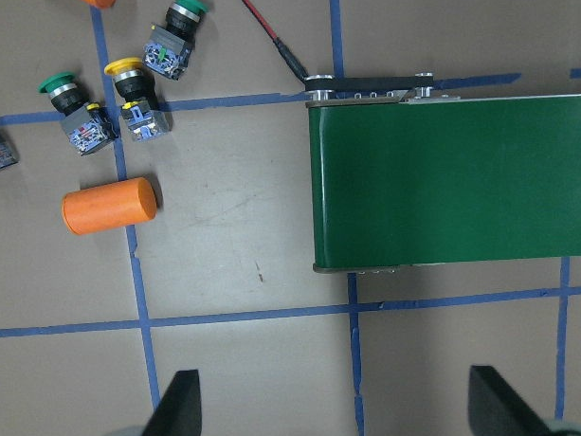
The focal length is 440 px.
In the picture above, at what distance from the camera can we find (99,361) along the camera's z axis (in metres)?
0.518

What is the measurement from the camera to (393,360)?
1.683 ft

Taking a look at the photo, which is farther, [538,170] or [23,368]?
[23,368]

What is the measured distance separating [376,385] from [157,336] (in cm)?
26.4

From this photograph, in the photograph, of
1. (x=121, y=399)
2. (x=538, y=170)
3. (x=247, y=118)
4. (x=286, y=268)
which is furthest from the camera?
(x=121, y=399)

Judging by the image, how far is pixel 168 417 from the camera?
0.116m

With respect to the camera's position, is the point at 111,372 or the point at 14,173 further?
the point at 111,372

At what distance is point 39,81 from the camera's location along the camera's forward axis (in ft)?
1.504

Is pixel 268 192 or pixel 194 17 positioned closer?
pixel 194 17

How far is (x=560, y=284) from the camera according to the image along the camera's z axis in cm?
49.2

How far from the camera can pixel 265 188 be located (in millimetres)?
475

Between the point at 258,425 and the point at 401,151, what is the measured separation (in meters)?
0.367

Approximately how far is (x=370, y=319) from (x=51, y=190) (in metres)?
0.381

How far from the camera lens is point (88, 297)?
502mm

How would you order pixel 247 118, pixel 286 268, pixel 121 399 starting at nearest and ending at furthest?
pixel 247 118, pixel 286 268, pixel 121 399

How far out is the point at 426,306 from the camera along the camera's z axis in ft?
1.637

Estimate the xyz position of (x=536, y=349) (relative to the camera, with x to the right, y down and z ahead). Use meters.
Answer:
(0.288, 0.154, 0.508)

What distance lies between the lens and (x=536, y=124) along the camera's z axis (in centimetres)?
39.3

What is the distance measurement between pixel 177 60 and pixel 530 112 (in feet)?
1.082

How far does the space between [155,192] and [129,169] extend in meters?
0.037

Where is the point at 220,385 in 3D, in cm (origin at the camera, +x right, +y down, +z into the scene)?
(-8.3, 19.9, 52.2)

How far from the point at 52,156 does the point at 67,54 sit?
0.107 m

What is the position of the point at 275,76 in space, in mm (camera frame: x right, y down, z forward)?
(-16, -146, 453)
